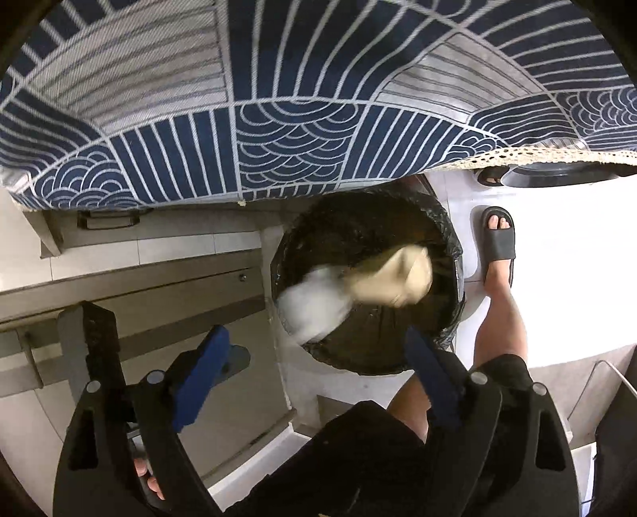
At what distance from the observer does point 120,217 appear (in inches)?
11.93

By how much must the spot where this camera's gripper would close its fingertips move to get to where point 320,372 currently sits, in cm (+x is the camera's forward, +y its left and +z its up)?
(89.5, -2.0, -45.3)

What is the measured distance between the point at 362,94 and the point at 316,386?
1159 mm

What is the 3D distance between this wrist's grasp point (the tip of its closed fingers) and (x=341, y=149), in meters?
0.11

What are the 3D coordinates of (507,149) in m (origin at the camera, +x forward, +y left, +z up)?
(0.145, -0.166, 0.099)

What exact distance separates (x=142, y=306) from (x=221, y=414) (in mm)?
555

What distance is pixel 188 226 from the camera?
2.488 feet

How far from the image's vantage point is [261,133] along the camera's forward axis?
12.1 cm

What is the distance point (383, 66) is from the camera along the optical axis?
3.03 inches

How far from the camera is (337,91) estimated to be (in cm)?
10.1

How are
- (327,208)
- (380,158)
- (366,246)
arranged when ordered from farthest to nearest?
1. (366,246)
2. (327,208)
3. (380,158)

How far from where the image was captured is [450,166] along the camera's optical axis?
0.588 feet

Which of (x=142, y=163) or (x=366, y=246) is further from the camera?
(x=366, y=246)

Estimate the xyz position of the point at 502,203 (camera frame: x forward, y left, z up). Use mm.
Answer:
(570, -569, 185)

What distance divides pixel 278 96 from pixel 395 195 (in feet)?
0.60

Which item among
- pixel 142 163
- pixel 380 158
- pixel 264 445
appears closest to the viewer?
pixel 142 163

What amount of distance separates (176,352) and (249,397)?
1.416 ft

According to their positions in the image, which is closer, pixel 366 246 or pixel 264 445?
pixel 366 246

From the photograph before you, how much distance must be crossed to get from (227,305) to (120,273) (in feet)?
1.45

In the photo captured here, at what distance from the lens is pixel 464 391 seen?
64 millimetres

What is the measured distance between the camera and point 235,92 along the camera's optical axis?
0.293 ft

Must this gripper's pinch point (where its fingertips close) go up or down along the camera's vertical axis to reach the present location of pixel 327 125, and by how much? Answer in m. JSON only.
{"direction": "up", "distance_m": 0.116}

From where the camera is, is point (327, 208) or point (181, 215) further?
point (181, 215)

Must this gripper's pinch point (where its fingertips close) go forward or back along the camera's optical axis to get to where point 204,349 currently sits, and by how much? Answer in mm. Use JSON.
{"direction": "back", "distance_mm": 40}

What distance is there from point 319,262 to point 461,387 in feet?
1.04

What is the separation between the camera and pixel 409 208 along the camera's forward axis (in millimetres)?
268

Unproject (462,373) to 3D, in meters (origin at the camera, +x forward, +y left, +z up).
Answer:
(0.072, -0.054, -0.040)
